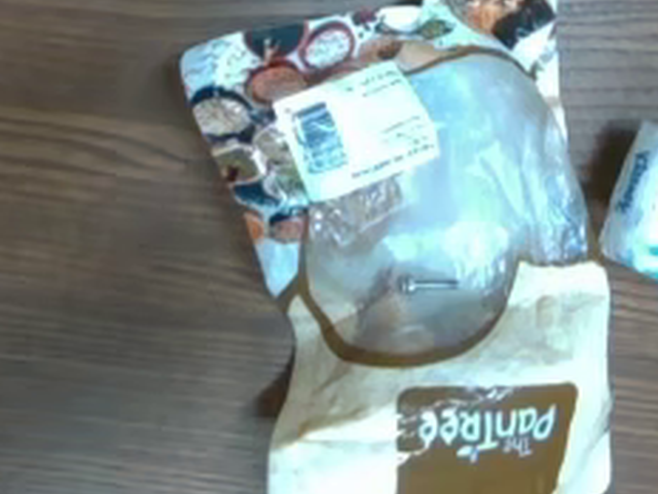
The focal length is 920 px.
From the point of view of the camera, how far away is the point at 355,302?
365 mm

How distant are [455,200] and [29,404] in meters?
0.187

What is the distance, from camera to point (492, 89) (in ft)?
1.101

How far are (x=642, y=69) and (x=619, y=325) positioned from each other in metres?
0.104

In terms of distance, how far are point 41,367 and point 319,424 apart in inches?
4.65

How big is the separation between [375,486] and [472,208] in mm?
104

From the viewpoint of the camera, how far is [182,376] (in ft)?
1.232

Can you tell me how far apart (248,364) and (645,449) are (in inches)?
6.64

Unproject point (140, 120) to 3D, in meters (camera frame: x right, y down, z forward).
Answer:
(-0.074, -0.050, 0.357)

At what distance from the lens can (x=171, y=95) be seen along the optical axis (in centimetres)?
35.6

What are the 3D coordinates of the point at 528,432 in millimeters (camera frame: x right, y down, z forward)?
(72, 66, 344)

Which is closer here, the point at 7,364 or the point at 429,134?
the point at 429,134

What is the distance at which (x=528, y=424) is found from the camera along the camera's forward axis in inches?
13.52

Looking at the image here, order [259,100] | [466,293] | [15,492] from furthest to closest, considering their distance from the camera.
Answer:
1. [15,492]
2. [466,293]
3. [259,100]

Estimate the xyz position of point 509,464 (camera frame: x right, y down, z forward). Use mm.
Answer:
(65, 77, 344)

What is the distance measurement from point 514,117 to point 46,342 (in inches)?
7.95

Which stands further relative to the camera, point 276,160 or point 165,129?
point 165,129

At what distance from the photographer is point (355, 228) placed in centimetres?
33.8

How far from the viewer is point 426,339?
347mm

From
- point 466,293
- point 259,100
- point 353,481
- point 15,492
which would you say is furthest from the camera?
point 15,492

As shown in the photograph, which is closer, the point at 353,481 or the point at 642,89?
the point at 353,481

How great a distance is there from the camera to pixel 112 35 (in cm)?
35.1

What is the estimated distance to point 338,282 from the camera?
1.163 feet
